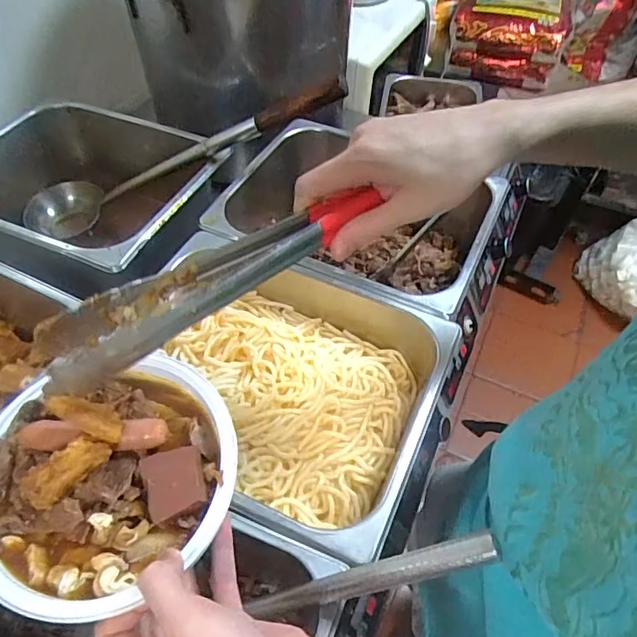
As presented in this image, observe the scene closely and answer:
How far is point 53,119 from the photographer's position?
2.547 feet

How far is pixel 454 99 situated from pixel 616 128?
71.0 cm

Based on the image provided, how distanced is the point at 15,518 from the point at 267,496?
8.47 inches

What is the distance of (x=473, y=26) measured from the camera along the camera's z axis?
71.77 inches

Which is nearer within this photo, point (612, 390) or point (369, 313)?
point (612, 390)

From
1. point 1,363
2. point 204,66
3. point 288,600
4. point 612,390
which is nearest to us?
point 612,390

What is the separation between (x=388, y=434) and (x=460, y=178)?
284 mm

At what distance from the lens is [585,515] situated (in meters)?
0.283

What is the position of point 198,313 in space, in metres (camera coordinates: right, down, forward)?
(-0.074, -0.003, 0.316)

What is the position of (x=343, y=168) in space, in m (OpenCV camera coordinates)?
(0.016, -0.098, 0.331)

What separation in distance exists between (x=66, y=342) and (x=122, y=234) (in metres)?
0.568

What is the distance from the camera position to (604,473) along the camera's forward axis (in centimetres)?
27.9

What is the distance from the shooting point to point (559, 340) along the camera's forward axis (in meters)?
1.893

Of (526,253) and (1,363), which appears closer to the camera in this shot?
(1,363)

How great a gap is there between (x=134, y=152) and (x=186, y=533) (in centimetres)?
74.7

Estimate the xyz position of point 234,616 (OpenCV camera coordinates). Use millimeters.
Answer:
(-44, 156, 268)

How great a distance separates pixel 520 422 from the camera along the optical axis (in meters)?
0.385

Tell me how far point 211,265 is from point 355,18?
3.715ft

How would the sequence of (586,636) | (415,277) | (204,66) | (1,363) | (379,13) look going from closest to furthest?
(586,636)
(1,363)
(415,277)
(204,66)
(379,13)

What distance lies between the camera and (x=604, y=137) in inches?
14.32

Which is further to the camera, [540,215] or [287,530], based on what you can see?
[540,215]

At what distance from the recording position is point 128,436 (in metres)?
0.339

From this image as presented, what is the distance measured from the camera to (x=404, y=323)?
1.979 feet
